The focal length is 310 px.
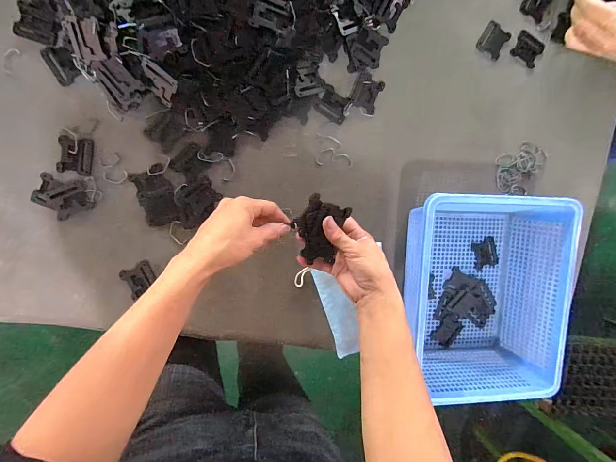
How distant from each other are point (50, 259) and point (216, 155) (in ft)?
0.93

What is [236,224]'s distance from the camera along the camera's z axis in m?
0.30

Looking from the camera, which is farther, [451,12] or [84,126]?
[451,12]

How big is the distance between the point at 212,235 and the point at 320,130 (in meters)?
0.26

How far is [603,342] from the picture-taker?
4.586 feet

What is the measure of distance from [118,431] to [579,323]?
2546mm

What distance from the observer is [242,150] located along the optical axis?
45.5 centimetres

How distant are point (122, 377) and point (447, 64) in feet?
1.95

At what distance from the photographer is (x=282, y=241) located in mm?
507

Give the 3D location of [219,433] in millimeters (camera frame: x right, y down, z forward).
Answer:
(-115, 261, 400)

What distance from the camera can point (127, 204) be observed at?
0.44 metres

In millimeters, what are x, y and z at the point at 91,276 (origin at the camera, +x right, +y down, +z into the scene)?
(-320, 66, 445)

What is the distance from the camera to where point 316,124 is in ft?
1.53

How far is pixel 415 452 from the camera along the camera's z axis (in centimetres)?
28.8

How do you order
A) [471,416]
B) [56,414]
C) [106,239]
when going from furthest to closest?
[471,416] → [106,239] → [56,414]

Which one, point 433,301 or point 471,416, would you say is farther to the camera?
point 471,416

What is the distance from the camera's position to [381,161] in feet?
1.63

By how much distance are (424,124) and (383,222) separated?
17.5cm

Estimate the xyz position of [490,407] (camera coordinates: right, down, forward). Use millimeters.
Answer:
(773, 750, 1341)

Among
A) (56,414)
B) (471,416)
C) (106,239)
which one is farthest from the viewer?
(471,416)

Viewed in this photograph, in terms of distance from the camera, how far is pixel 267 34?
15.77 inches

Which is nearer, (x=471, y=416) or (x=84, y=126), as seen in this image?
(x=84, y=126)

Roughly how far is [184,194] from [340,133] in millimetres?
257
